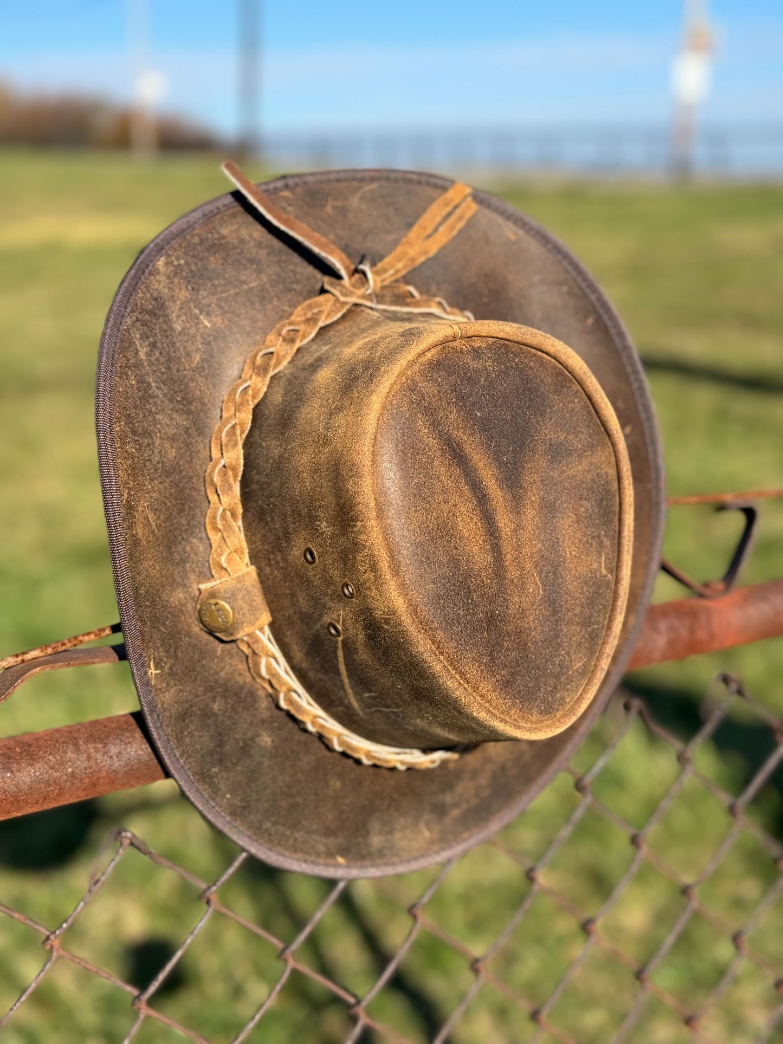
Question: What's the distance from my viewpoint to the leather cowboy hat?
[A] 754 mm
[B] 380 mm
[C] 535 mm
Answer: [A]

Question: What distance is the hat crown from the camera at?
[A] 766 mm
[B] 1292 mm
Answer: [A]

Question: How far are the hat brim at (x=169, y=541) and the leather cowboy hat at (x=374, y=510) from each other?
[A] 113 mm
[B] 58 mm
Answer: [A]

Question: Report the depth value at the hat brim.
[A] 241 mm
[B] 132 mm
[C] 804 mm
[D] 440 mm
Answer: [C]

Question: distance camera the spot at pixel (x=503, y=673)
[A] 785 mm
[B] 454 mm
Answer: [A]

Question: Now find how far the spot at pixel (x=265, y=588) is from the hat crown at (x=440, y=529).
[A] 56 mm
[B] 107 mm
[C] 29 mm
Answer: [B]

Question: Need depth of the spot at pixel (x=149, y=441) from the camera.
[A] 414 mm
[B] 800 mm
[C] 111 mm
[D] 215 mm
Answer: [B]

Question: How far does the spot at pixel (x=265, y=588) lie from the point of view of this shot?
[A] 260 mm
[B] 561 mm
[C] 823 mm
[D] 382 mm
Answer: [C]

